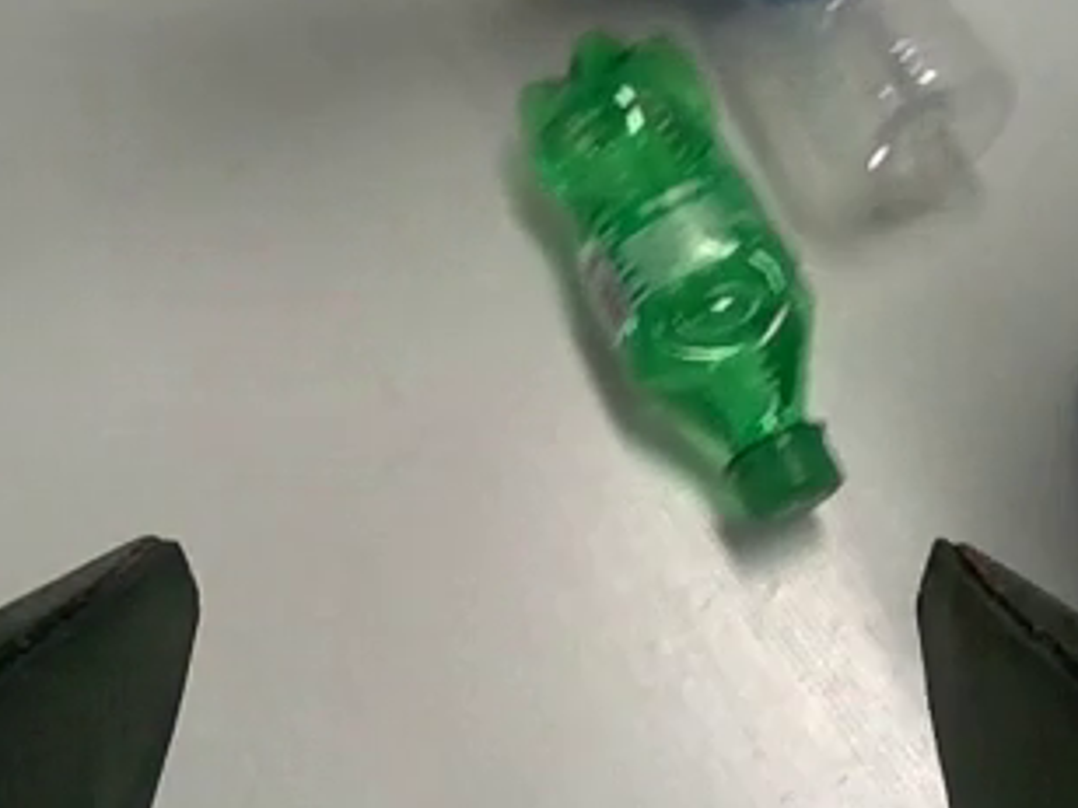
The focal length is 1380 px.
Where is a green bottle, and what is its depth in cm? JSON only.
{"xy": [694, 281], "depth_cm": 39.5}
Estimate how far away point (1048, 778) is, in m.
0.111
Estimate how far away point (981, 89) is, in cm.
48.3
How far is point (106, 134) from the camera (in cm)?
48.5
